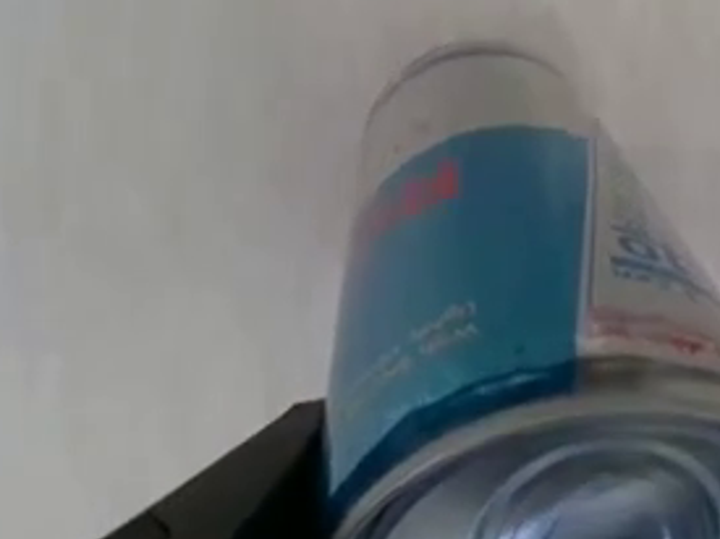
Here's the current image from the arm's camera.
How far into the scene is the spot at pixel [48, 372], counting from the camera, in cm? 22.9 centimeters
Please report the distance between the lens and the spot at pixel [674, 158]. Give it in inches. 7.4 inches
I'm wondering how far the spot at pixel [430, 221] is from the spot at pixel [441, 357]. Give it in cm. 3.0 centimeters
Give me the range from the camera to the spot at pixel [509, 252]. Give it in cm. 9.1 centimeters
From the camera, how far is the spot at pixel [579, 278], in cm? 8.5 centimeters
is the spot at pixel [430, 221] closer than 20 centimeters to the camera yes
